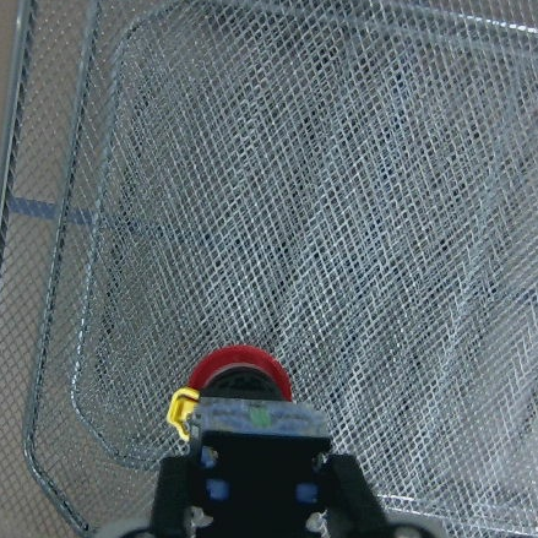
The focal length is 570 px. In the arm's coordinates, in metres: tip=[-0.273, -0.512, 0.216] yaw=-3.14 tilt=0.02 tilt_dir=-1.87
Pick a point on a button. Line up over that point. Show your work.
Button: pixel (240, 373)
Spot straight below the gripper: (257, 489)
Error right in the image ≈ -0.003 m
Error up in the image ≈ 0.024 m
Image right, in the arm's axes = (cos(yaw), sin(yaw)) = (cos(-3.14), sin(-3.14)) = (-1.000, -0.002)
Image up, in the arm's axes = (-sin(yaw), cos(yaw)) = (0.002, -1.000)
Move = error right * image right + error up * image up = -0.003 * (-1.000, -0.002) + 0.024 * (0.002, -1.000) = (0.003, -0.024) m
New position = tip + move = (-0.273, -0.512) + (0.003, -0.024) = (-0.270, -0.536) m
Distance to move = sqrt(0.003^2 + (-0.024)^2) = 0.024 m
Already lined up (within 0.02 m)? 0.024 >= 0.02, so no
